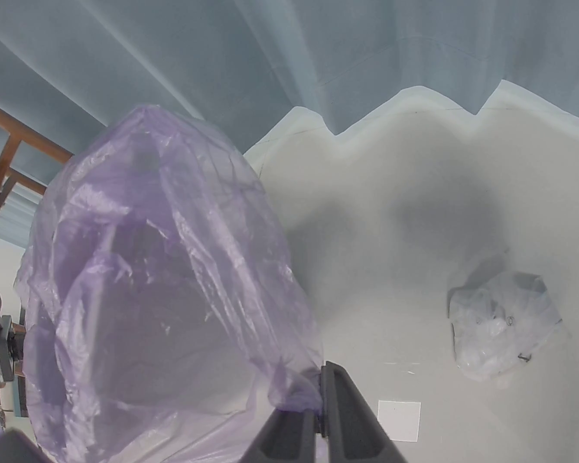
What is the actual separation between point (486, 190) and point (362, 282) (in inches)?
8.19

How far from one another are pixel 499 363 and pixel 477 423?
78mm

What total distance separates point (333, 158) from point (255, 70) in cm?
19.1

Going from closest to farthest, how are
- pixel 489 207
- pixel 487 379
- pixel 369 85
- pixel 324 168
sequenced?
pixel 487 379, pixel 489 207, pixel 369 85, pixel 324 168

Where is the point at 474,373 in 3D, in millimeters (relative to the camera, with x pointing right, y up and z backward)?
(178, -137, -146)

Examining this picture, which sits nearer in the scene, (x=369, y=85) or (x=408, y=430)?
(x=408, y=430)

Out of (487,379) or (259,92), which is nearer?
(487,379)

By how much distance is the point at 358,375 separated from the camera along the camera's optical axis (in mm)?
213

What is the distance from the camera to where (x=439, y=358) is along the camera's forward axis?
17.9 centimetres

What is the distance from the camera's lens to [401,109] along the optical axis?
0.342 meters

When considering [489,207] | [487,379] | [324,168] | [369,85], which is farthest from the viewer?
[324,168]

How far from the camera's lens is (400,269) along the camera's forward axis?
0.796ft

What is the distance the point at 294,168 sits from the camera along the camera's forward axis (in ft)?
1.279

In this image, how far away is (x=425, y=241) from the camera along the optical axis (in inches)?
9.49

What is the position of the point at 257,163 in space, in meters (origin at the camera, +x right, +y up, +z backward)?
(-0.065, 0.134, -0.444)

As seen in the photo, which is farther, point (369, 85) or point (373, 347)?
point (369, 85)

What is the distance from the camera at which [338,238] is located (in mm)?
299

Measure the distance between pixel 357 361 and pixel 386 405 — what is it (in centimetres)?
6.0

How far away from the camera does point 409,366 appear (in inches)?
7.50

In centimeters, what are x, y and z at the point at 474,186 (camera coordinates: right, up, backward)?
(24.0, 6.7, -23.4)

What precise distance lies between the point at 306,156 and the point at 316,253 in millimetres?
182

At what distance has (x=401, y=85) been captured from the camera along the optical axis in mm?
309

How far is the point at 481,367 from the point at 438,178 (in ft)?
0.784
